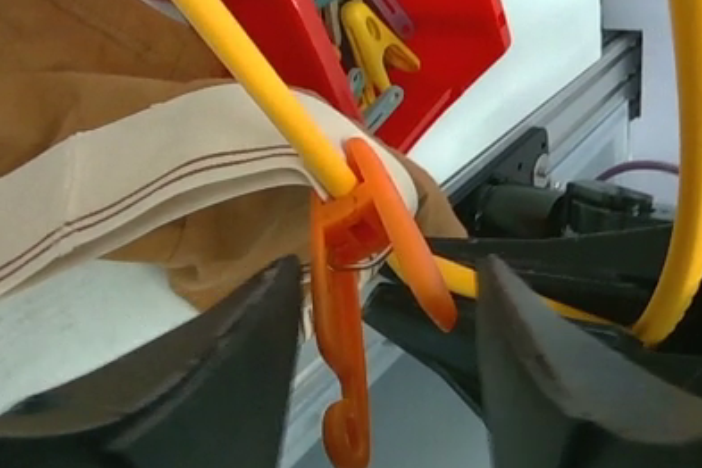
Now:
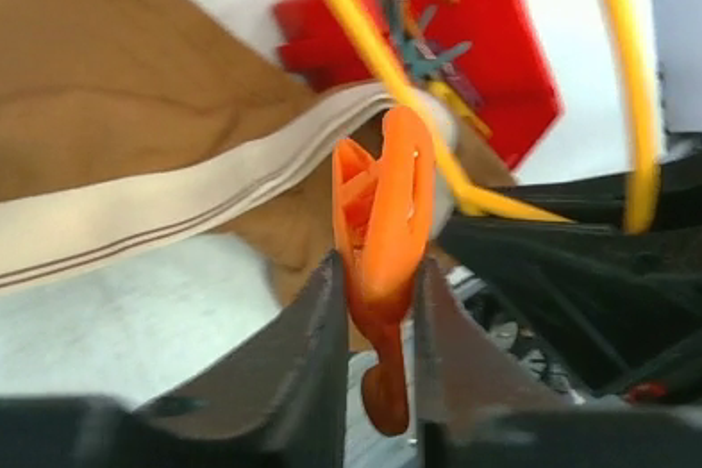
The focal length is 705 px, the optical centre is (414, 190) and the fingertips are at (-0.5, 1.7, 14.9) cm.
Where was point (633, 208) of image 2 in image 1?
[662, 301]
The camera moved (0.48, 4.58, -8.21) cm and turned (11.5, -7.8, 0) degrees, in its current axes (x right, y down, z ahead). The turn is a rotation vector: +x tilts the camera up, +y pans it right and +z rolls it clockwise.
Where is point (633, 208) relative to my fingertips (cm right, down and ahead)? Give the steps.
Match in image 1: (662, 301)
Lens distortion: small
Corrected for the turn = (662, 301) rotated by (-11.5, 7.8, 0) degrees = (794, 465)
Disparity in y = 465 - 208 = 257 px
Pixels from centre = 465 - 190 = 275 px
Depth = (focal length · move down - pixels from centre · move ahead) / disparity = (705 · 4.58 - 275 · (-8.21)) / 257 = (3228.9 - (-2257.75)) / 257 = 5486.65 / 257 = 21.3 cm
Right of the camera = (x - centre x) · depth / focal length = (633 - 414) · 21.3 / 705 = 6.6 cm
Down from the camera = (y - centre y) · depth / focal length = (208 - 190) · 21.3 / 705 = 0.5 cm
Offset = (right, down, depth) - fingertips = (6.6, 0.5, 21.3) - (-0.5, 1.7, 14.9) = (7.1, -1.2, 6.4) cm
Between the fingers? no
